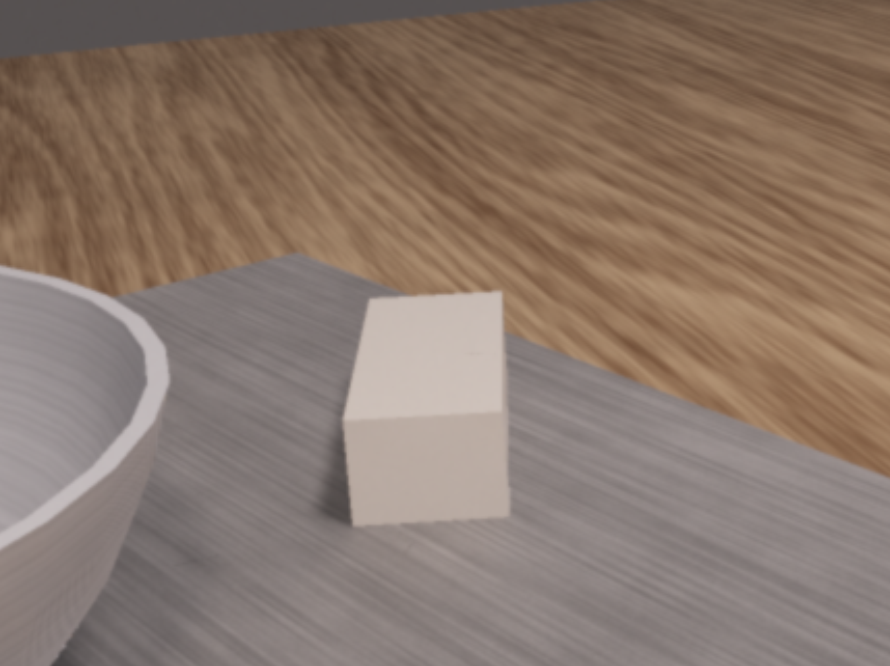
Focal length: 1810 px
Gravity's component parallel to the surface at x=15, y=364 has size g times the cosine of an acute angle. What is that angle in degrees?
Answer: 27°
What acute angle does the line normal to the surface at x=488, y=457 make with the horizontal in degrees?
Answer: 0°
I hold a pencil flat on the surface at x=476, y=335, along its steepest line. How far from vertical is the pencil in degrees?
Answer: 90°
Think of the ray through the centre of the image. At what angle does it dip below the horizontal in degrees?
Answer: 19°
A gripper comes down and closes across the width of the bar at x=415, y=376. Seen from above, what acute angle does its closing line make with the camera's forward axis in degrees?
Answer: 88°
